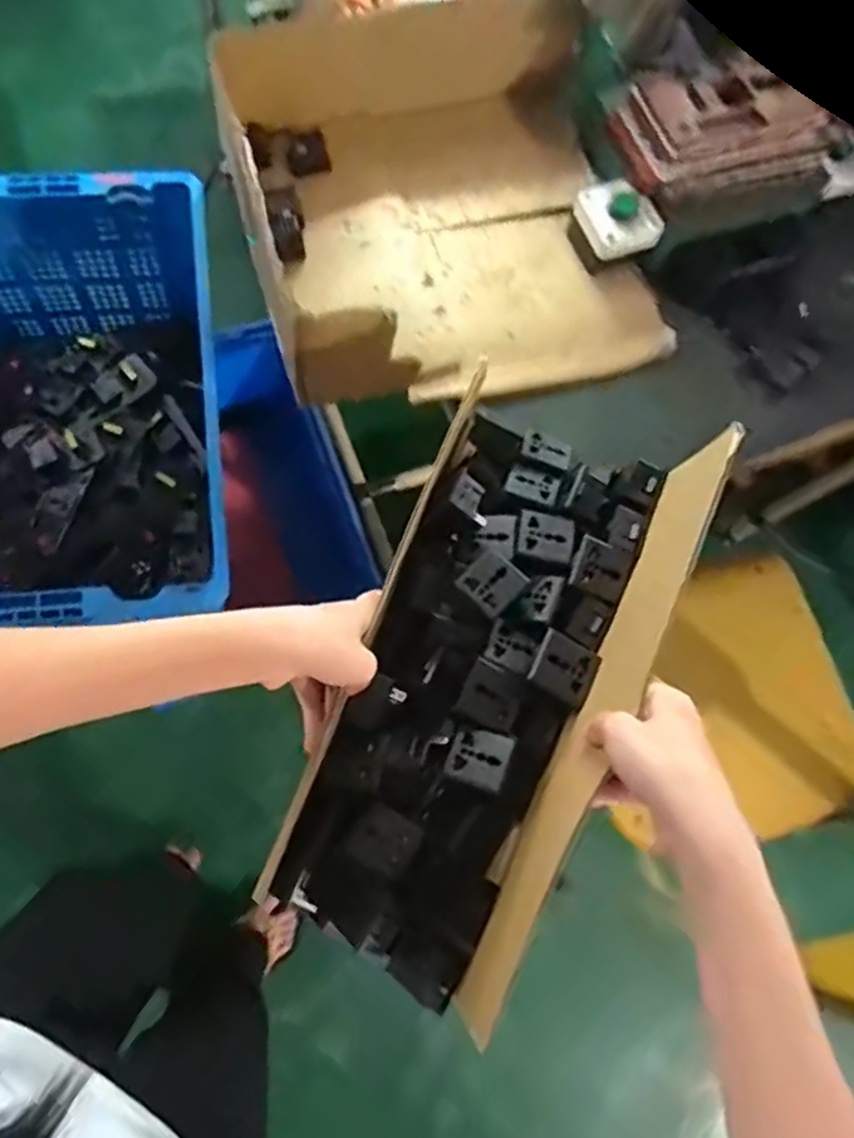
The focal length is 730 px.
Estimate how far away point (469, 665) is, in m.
0.43
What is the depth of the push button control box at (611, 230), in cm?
75.7
